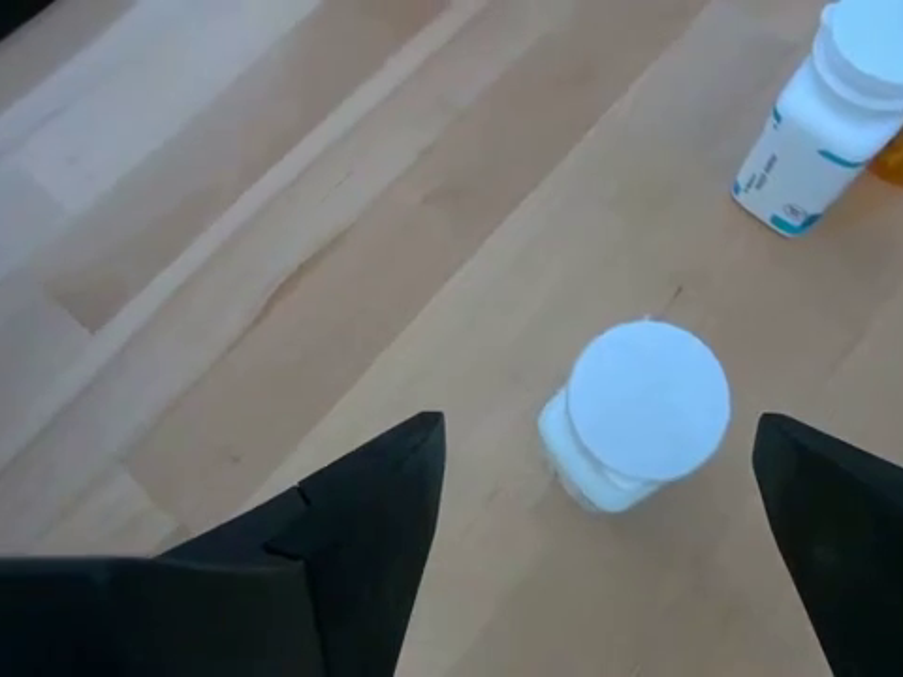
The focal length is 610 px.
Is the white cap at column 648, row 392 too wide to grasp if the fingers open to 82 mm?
No

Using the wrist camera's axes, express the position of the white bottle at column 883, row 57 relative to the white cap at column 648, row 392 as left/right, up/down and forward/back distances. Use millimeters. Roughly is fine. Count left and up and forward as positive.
(-74, +95, +29)

